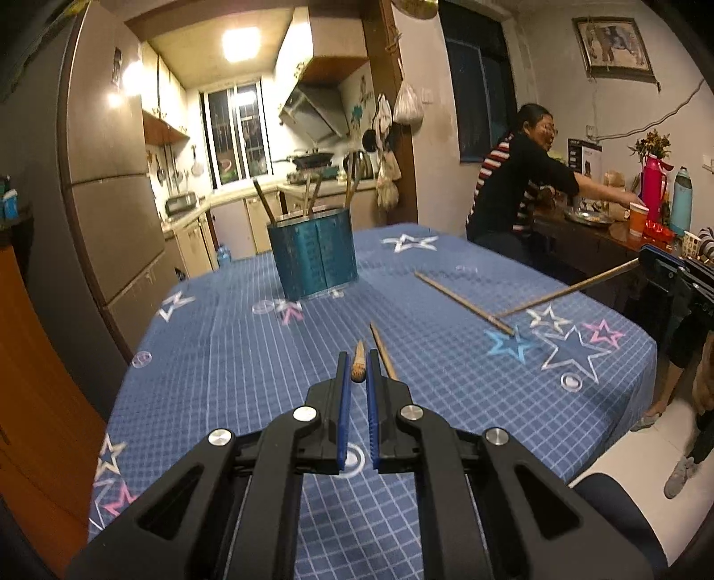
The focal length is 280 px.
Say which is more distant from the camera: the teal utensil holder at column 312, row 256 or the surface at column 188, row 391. That would be the teal utensil holder at column 312, row 256.
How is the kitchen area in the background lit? Brightly, by a ceiling light
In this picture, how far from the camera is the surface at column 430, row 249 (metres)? It's roughly 0.610 m from the lens.
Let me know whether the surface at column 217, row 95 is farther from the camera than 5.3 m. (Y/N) N.
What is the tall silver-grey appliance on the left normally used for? It is a refrigerator, normally used to keep food and drinks cold.
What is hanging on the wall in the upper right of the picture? It is a framed picture that seems to show people.
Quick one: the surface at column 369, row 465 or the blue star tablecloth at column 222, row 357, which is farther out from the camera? Farther: the blue star tablecloth at column 222, row 357
